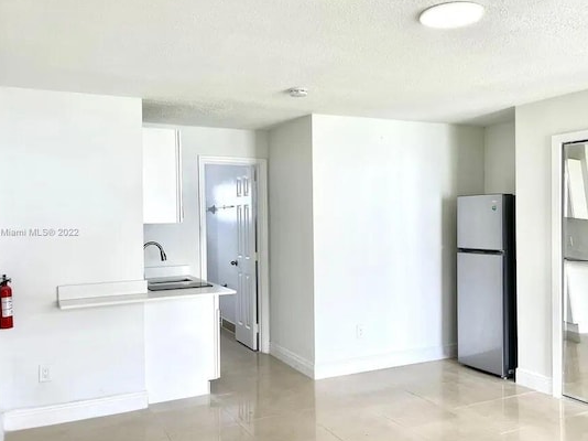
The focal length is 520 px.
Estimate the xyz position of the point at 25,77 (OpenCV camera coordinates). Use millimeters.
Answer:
(-1695, -901, 3279)

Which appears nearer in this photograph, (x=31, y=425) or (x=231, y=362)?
(x=31, y=425)

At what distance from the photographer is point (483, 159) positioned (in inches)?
215

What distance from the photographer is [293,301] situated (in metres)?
4.98

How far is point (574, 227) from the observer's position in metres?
3.97

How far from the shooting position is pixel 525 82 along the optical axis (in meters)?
3.57

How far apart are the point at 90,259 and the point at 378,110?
2629 mm

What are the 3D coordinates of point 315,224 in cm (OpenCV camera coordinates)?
(19, 4, 460)

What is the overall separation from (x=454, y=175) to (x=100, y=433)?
3.93 meters

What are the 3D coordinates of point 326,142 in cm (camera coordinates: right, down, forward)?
(29, -69, 465)

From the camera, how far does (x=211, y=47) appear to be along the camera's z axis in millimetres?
2729

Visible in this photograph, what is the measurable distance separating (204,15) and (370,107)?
2296 mm

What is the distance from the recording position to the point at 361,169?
4.82 m

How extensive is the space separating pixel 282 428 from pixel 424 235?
2.47 meters

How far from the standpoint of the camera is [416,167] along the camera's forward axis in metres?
5.09

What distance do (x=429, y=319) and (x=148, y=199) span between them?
118 inches

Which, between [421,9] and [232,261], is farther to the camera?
[232,261]

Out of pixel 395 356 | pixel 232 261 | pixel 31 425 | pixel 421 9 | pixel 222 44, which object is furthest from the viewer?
pixel 232 261

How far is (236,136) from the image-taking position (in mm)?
5330

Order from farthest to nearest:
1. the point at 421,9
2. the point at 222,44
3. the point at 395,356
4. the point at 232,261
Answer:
the point at 232,261 > the point at 395,356 > the point at 222,44 > the point at 421,9

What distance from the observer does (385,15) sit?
2338 mm

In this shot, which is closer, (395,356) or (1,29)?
(1,29)

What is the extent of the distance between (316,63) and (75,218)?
2026mm
